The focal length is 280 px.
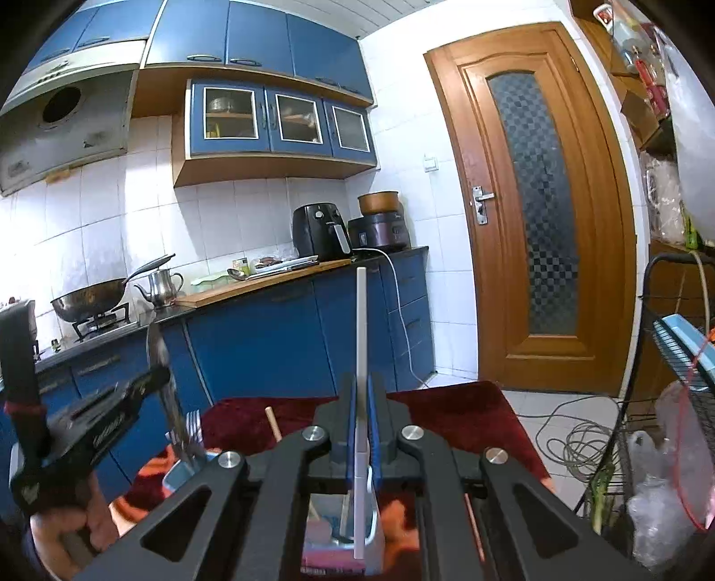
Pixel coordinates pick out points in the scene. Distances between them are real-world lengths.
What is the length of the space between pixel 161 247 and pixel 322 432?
1.253 metres

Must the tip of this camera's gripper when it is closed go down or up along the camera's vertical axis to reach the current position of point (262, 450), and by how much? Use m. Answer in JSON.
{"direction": "down", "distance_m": 0.175}

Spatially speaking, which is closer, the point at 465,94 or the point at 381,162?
the point at 465,94

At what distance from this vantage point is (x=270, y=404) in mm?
493

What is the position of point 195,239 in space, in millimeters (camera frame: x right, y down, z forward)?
(-740, -324, 1064)

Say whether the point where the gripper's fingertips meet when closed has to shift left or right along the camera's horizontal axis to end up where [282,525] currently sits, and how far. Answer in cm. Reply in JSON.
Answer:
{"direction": "left", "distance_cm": 1.8}

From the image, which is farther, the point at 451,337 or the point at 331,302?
the point at 451,337

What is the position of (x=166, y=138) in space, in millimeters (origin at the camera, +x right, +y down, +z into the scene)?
(-911, -817, 872)

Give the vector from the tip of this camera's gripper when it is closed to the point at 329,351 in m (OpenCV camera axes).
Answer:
(-0.111, 0.116, 0.893)

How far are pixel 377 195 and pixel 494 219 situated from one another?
0.601m

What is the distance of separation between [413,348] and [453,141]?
110.2 cm

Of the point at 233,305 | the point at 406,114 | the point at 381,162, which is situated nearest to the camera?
the point at 233,305

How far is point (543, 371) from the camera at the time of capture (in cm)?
111.5

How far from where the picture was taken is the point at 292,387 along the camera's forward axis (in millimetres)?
905

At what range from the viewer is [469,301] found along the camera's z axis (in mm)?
1389

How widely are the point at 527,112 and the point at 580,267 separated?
0.744 m

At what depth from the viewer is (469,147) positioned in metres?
1.039

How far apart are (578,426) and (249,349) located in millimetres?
1366

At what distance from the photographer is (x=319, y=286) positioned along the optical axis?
97.6cm

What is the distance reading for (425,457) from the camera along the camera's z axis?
0.068m

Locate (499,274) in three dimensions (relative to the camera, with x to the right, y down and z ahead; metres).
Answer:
(0.658, -0.169, 1.154)

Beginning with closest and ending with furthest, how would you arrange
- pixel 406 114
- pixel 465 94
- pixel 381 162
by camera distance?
pixel 465 94
pixel 406 114
pixel 381 162

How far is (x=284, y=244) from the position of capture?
140.7 centimetres

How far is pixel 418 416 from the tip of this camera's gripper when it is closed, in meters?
0.305

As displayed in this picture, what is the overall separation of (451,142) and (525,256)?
2.142 feet

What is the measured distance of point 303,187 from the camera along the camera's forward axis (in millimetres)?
1467

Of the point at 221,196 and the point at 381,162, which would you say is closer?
the point at 221,196
